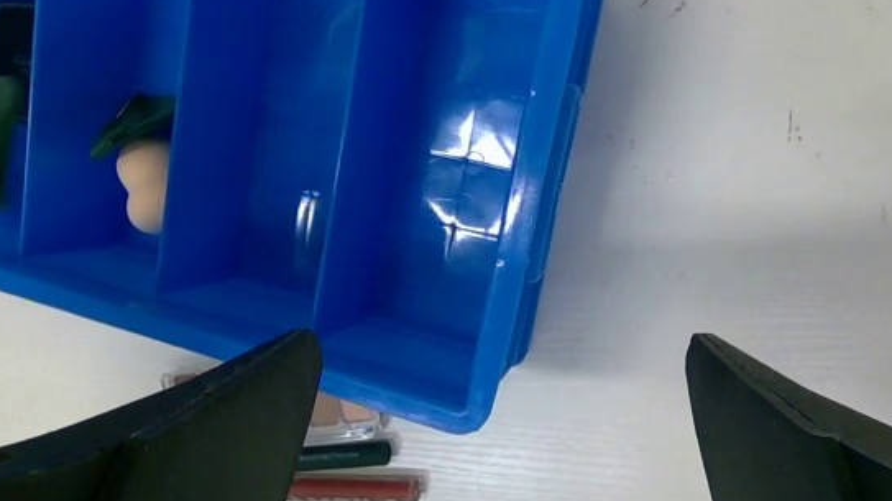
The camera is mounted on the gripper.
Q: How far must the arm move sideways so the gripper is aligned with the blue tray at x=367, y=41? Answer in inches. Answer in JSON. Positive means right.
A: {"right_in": -2.4}
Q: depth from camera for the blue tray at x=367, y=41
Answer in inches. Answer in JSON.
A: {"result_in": 10.5}
